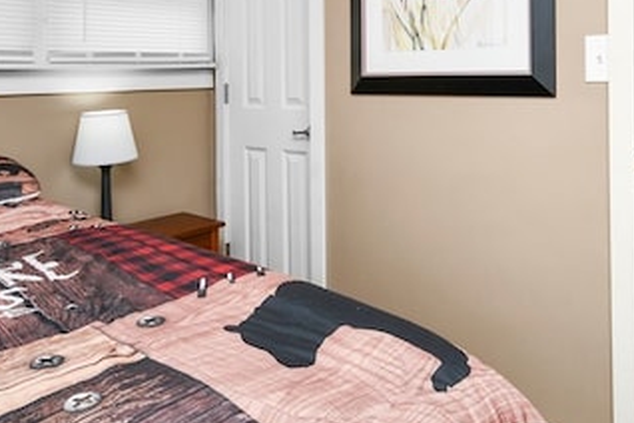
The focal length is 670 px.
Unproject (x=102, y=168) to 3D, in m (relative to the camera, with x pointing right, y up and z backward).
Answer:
(-0.89, 0.18, -2.82)

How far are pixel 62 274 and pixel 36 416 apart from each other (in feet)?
2.31

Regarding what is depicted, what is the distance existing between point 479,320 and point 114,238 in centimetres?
117

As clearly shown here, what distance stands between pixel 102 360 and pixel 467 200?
1.35m

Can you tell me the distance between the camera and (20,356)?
1228 mm

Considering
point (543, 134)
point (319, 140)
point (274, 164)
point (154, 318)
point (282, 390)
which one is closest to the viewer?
point (282, 390)

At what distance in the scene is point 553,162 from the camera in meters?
1.95

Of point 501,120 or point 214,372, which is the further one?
point 501,120

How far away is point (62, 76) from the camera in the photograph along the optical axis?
9.28 feet

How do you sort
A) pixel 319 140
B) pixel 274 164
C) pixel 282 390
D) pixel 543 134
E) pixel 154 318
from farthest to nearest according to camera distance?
pixel 274 164 → pixel 319 140 → pixel 543 134 → pixel 154 318 → pixel 282 390

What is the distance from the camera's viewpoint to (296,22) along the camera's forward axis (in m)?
2.89

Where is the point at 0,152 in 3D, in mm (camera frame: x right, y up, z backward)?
(-1241, 239, -2695)

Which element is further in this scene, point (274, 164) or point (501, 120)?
point (274, 164)

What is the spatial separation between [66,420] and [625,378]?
1495 mm

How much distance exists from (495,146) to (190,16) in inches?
70.0

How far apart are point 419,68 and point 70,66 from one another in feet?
4.97

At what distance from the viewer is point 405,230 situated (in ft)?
7.83

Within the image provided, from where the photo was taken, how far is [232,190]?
11.0 feet

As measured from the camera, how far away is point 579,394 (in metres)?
1.97

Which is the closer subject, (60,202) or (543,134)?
(543,134)

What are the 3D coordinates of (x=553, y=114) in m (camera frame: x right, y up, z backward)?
(0.70, 0.29, -1.92)

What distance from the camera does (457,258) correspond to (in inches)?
88.0

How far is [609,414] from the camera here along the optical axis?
75.3 inches
